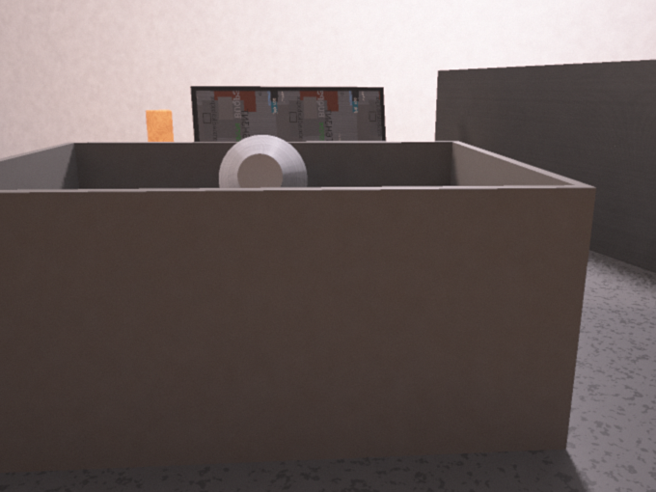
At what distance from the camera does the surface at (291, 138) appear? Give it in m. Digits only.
1.081
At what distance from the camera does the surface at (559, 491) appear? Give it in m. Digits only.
0.338
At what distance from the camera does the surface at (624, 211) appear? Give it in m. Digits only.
0.775
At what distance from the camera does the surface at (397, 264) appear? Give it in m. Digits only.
0.340
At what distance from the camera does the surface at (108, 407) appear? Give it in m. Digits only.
0.354
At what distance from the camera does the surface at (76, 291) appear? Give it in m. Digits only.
0.334
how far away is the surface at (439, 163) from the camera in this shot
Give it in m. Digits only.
0.620
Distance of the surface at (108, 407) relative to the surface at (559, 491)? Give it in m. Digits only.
0.267
